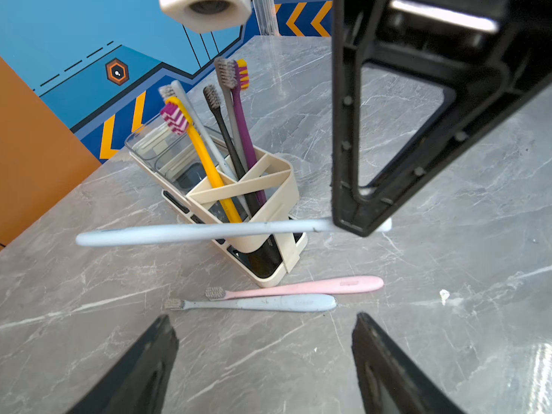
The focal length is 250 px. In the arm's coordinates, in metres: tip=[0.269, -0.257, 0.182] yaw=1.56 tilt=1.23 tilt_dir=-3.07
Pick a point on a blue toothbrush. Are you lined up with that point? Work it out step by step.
Blue toothbrush: at (263, 304)
Where the gripper would land, going straight down: (309, 389)
Offset right in the image ≈ -0.039 m
Offset up in the image ≈ 0.066 m
Image right, in the arm's axes = (cos(yaw), sin(yaw)) = (cos(1.56), sin(1.56)) = (0.011, 1.000)
Image up, in the arm's axes = (-sin(yaw), cos(yaw)) = (-1.000, 0.011)
Move = offset right × image right + offset up × image up = -0.039 × (0.011, 1.000) + 0.066 × (-1.000, 0.011) = (-0.066, -0.038) m
Target = tip + move = (0.269, -0.257) + (-0.066, -0.038) = (0.203, -0.295) m
Distance to move = √((-0.066)² + (-0.038)²) = 0.076 m
Lined up (within 0.02 m)? 0.076 ≥ 0.02, so no
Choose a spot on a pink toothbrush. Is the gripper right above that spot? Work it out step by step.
Pink toothbrush: at (301, 287)
Where the gripper would land, going straight down: (309, 389)
Offset right in the image ≈ 0.002 m
Offset up in the image ≈ 0.078 m
Image right, in the arm's axes = (cos(yaw), sin(yaw)) = (cos(1.56), sin(1.56)) = (0.011, 1.000)
Image up, in the arm's axes = (-sin(yaw), cos(yaw)) = (-1.000, 0.011)
Move = offset right × image right + offset up × image up = 0.002 × (0.011, 1.000) + 0.078 × (-1.000, 0.011) = (-0.078, 0.003) m
Target = tip + move = (0.269, -0.257) + (-0.078, 0.003) = (0.191, -0.254) m
Distance to move = √((-0.078)² + 0.003²) = 0.078 m
Lined up (within 0.02 m)? 0.078 ≥ 0.02, so no
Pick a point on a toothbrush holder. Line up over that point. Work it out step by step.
Toothbrush holder: at (285, 193)
Where the gripper would land, going straight down: (309, 389)
Offset right in the image ≈ 0.004 m
Offset up in the image ≈ 0.114 m
Image right, in the arm's axes = (cos(yaw), sin(yaw)) = (cos(1.56), sin(1.56)) = (0.011, 1.000)
Image up, in the arm's axes = (-sin(yaw), cos(yaw)) = (-1.000, 0.011)
Move = offset right × image right + offset up × image up = 0.004 × (0.011, 1.000) + 0.114 × (-1.000, 0.011) = (-0.114, 0.005) m
Target = tip + move = (0.269, -0.257) + (-0.114, 0.005) = (0.155, -0.252) m
Distance to move = √((-0.114)² + 0.005²) = 0.114 m
Lined up to begin with (within 0.02 m)? 0.114 ≥ 0.02, so no
